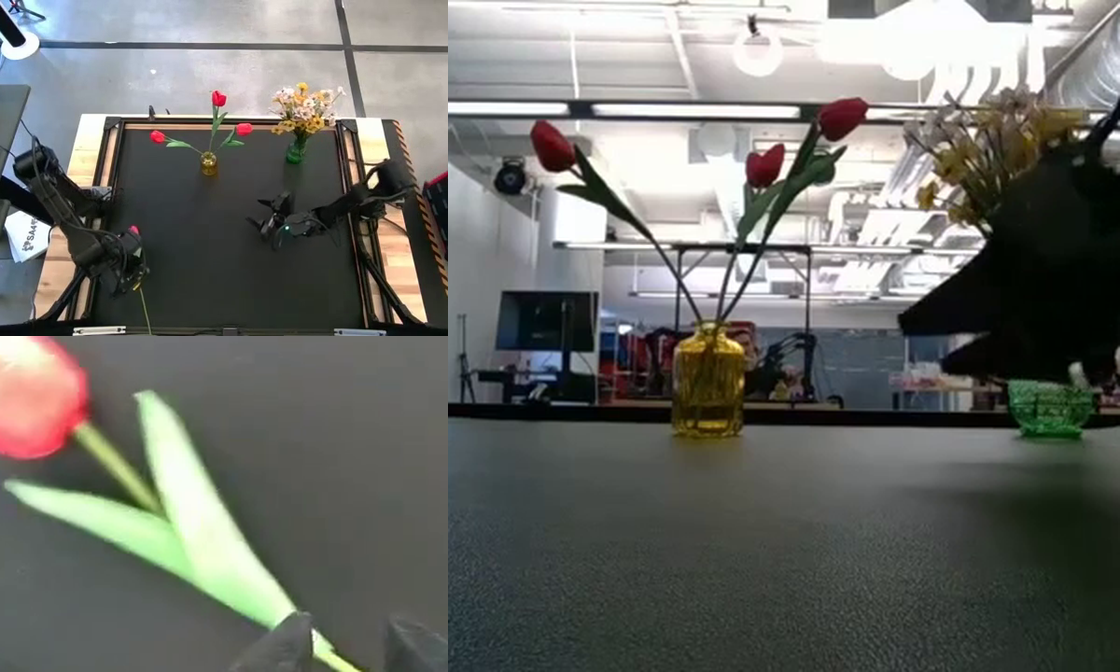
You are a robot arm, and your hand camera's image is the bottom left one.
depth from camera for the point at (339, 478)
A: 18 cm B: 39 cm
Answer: A
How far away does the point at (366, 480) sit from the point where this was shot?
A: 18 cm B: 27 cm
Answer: A
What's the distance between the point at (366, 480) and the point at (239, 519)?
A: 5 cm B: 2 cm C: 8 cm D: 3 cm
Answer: A
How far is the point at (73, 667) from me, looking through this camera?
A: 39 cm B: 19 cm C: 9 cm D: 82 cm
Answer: B
